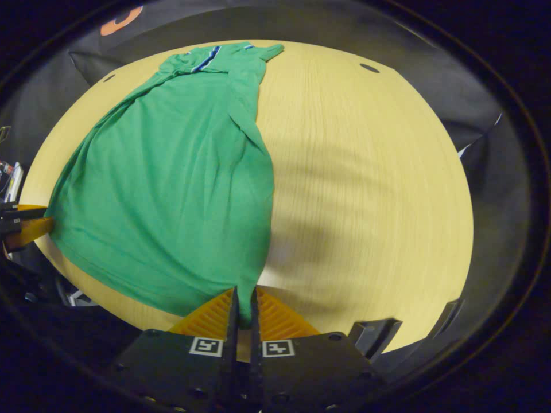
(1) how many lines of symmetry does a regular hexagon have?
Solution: A regular hexagon has six lines of symmetry.
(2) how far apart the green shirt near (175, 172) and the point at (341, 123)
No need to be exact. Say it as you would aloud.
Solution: one hundred ninety-one millimetres
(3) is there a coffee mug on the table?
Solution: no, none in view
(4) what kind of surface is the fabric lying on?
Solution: a light wood-grain tabletop
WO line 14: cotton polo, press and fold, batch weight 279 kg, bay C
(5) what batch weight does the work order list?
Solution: 279 kg
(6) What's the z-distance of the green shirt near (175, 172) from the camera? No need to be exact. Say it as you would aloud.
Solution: one hundred fifty millimetres
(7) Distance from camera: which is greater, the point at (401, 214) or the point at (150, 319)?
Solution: the point at (401, 214)
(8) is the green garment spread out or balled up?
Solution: spread out
